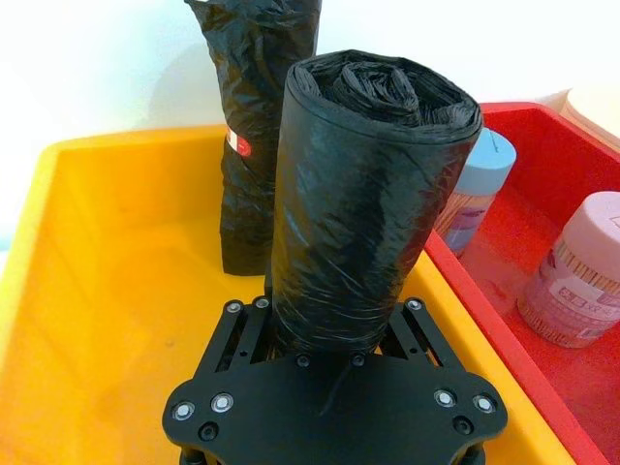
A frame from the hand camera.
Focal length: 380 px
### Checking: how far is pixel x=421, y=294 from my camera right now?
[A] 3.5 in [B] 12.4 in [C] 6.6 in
C

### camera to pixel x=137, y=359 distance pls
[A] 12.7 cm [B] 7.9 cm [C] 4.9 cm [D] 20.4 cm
D

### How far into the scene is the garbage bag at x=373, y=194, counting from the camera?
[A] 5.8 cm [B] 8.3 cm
B

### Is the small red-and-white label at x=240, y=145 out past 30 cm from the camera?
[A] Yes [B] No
B

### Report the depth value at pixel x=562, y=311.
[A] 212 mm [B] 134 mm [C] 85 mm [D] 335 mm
A

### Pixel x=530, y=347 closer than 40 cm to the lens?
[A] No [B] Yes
B

